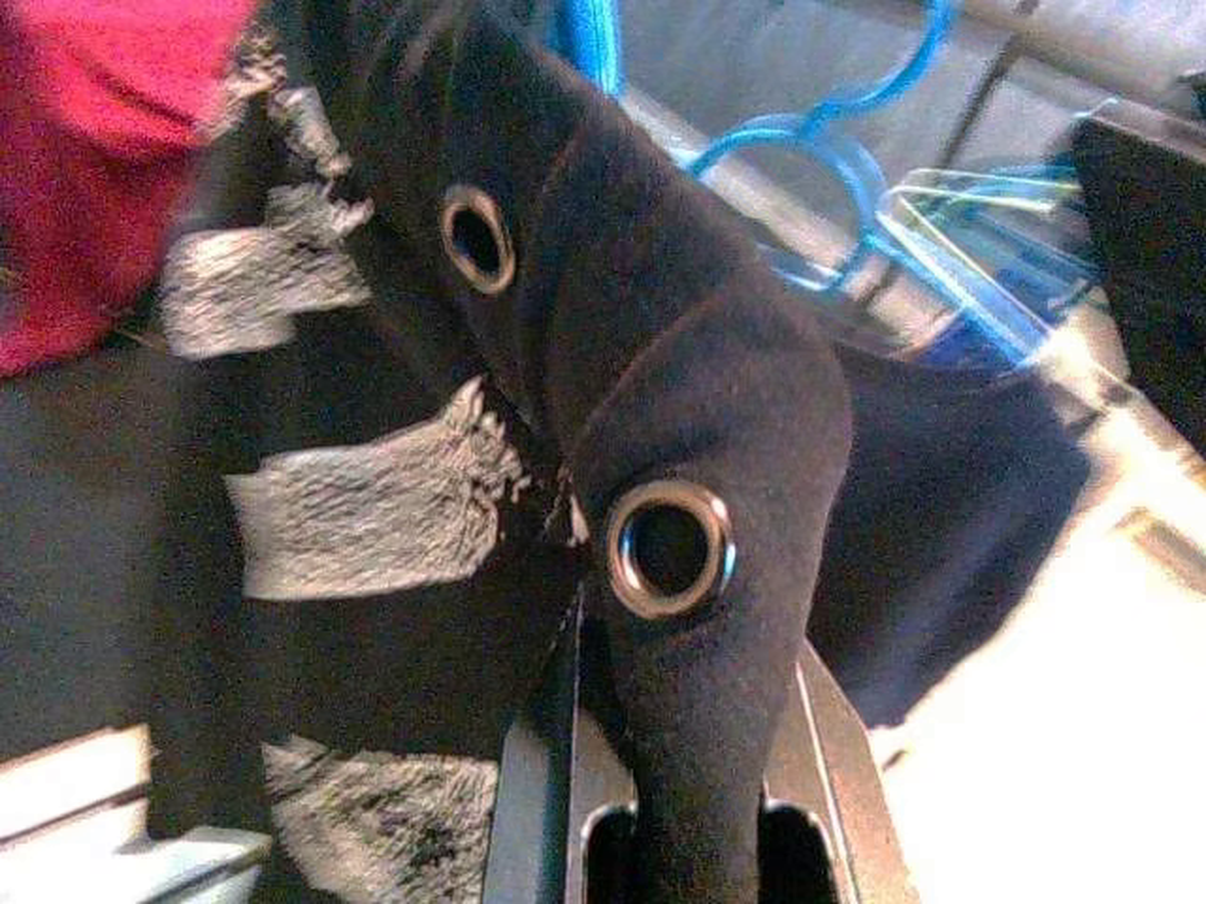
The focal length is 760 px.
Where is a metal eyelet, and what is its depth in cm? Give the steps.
Position in the image: (654, 500)
Edges: (656, 481), (682, 612)
Size in pixels = sqrt((682 - 656)^2 + (612 - 481)^2) = 134 px
Real size ≈ 1.1 cm
Distance from the camera = focal length * real size / size in pixels = 760 * 1.1 / 134 = 6.2 cm
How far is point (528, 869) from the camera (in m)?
0.061
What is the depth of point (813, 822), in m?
0.062
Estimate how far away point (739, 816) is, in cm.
6.4
